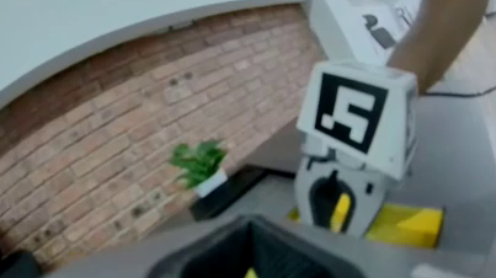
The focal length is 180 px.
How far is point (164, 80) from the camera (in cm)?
66.2
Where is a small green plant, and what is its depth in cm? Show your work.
Location: (201, 162)
Opposite edges: (182, 169), (218, 145)
Span in pixels = √((218 - 182)² + (169 - 145)²) = 43 px
True span ≈ 12.1 cm
Depth = focal length × true span / span in pixels = 180 × 12.1 / 43 = 50.7 cm
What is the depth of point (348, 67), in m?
0.118
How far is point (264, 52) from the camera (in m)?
0.927
